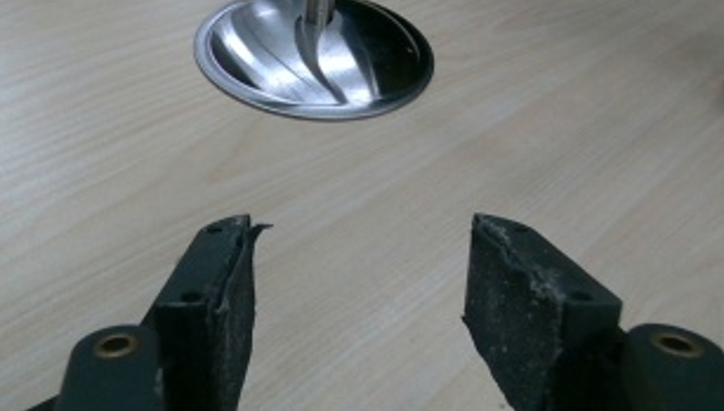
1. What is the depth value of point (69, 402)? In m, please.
0.054
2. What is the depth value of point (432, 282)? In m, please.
0.212
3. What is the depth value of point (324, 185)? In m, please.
0.239
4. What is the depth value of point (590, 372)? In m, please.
0.074
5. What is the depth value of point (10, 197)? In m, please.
0.204
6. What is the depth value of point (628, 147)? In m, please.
0.300
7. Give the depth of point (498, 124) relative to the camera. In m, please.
0.296
